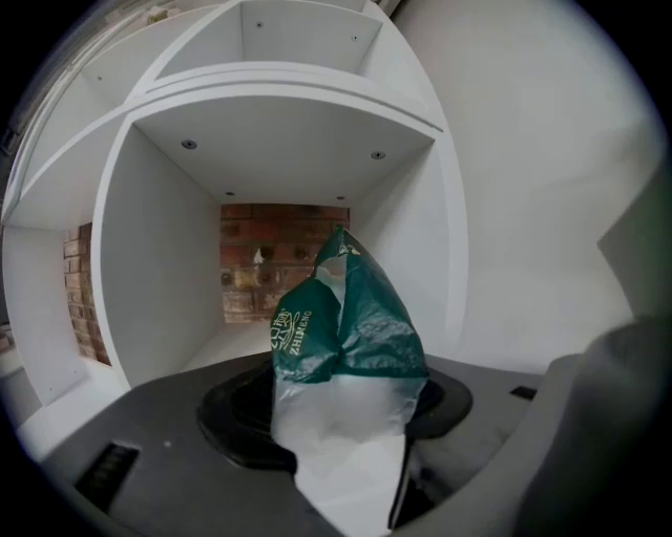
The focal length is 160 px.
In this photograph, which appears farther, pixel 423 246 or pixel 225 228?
pixel 225 228

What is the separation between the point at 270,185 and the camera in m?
0.21

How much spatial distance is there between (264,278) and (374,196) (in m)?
0.31

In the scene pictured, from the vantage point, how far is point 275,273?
37.7 cm

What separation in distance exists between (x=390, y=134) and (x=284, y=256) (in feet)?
1.10

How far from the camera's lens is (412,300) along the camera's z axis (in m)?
0.16

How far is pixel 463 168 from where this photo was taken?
0.35 m

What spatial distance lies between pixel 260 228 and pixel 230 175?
0.661ft

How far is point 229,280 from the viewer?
13.58 inches

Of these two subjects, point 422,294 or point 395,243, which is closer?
point 422,294

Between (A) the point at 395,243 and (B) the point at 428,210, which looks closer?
(B) the point at 428,210

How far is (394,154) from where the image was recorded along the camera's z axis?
14.0cm

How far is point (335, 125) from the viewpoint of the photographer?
4.06 inches

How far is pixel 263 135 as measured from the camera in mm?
107

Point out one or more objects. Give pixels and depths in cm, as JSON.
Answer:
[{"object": "shelf", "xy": [282, 126], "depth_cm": 10.0}]

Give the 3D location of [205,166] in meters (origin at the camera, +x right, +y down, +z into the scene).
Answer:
(-0.150, -0.116, 0.131)

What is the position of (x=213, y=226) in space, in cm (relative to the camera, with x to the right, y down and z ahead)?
(-21.8, -7.4, 23.5)

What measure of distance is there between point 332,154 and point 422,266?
14.8 centimetres
